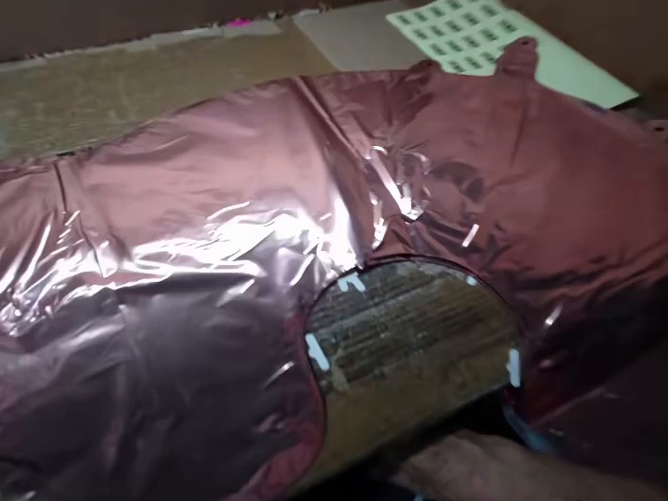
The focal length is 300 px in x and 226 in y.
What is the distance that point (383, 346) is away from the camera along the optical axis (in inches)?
9.26

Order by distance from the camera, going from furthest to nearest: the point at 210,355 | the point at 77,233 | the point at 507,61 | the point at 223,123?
the point at 507,61
the point at 223,123
the point at 77,233
the point at 210,355

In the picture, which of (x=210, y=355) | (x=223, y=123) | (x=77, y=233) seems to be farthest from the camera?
(x=223, y=123)

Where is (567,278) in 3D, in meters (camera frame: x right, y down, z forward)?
(0.196, 0.030, 0.246)

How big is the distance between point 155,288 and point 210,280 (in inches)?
1.60

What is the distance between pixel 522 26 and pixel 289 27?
0.299 metres

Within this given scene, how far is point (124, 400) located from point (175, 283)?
3.85 inches

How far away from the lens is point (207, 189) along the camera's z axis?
261mm

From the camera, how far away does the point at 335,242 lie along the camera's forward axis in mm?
251

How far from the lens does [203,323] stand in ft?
0.772

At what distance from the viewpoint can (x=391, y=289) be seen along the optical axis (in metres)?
0.247

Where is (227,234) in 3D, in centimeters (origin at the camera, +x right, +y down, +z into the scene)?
(-8.9, -1.9, 25.3)

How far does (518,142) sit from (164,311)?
1.256ft

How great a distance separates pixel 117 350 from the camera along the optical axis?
230mm

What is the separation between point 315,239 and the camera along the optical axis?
0.821 ft

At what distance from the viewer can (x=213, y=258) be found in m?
0.249

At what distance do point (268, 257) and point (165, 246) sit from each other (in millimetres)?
86

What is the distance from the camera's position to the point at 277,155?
269 millimetres

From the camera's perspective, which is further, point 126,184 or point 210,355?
point 126,184

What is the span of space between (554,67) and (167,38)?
0.469 meters

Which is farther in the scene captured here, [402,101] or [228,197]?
[402,101]

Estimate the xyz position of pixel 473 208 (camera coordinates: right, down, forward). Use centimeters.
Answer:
(12.9, -5.3, 26.3)

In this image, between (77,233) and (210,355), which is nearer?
(210,355)
